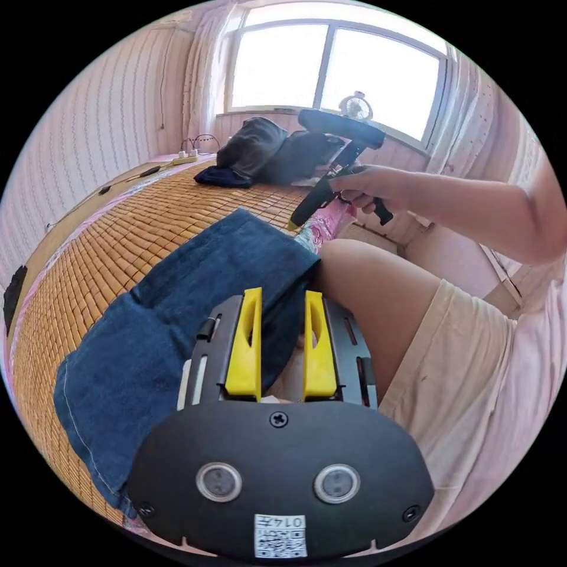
Operator: what is distance between the surface at x=240, y=376 and the surface at x=393, y=293
Answer in millimetres.
Robot: roughly 224 mm
Operator: What's the distance from my viewpoint to the surface at x=162, y=287, in millimetres?
Robot: roughly 251 mm
Operator: At what distance from the camera does the surface at x=393, y=293 appear, in millimetres?
Robot: roughly 204 mm
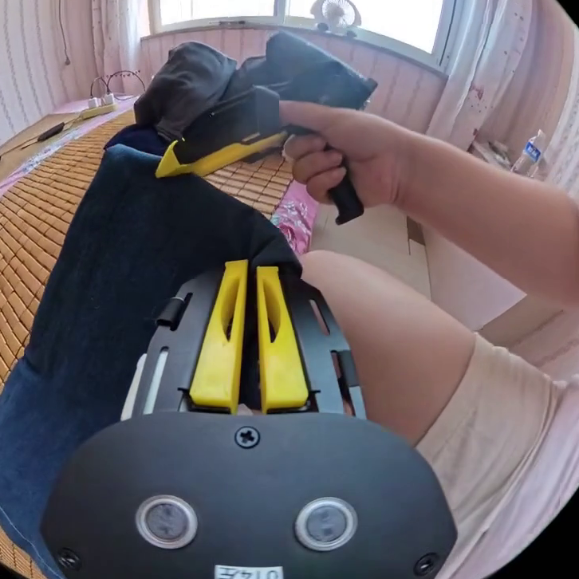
Operator: what is distance between the surface at x=175, y=348 and the surface at x=288, y=395
Answer in millimetres.
Robot: roughly 41 mm
Operator: What's the distance from my viewpoint to the surface at x=288, y=395, in millimetres?
Robot: roughly 67 mm
Operator: At what distance from the camera does the surface at x=175, y=348 appear, in millimetres?
Robot: roughly 71 mm
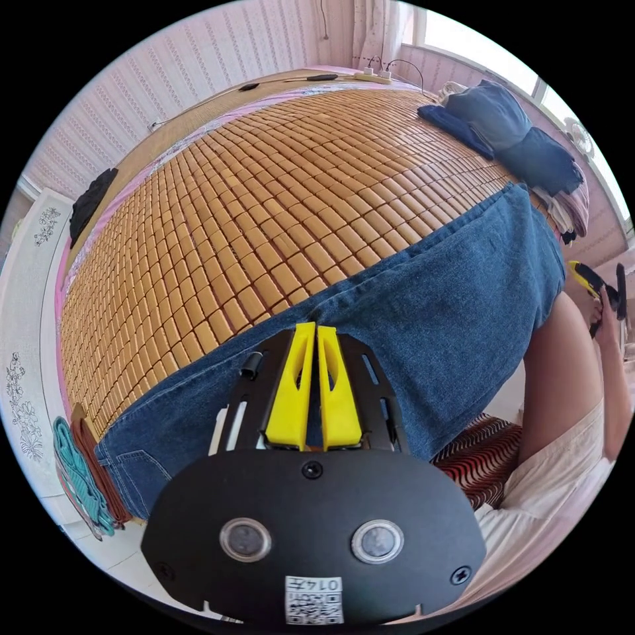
Operator: what is distance between the surface at x=319, y=163 and the surface at x=452, y=414
Answer in millimetres.
Robot: roughly 454 mm
Operator: What's the distance from my viewpoint to the surface at x=319, y=163, in millimetres?
Robot: roughly 276 mm
Operator: At what distance from the camera does the surface at x=231, y=346 appear, in millimetres?
Robot: roughly 196 mm
